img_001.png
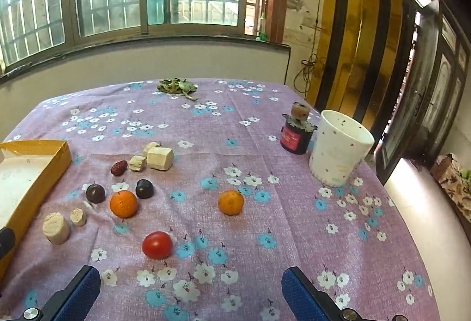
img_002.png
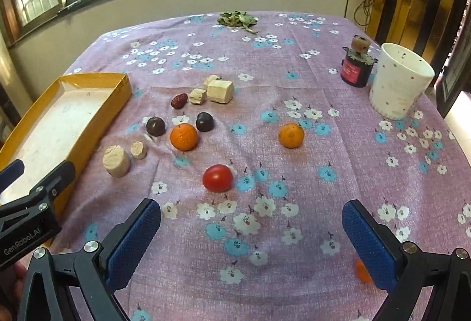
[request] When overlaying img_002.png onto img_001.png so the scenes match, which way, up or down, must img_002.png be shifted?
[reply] down
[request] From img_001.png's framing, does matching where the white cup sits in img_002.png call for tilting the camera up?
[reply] no
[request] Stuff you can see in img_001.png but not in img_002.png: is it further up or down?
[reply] up
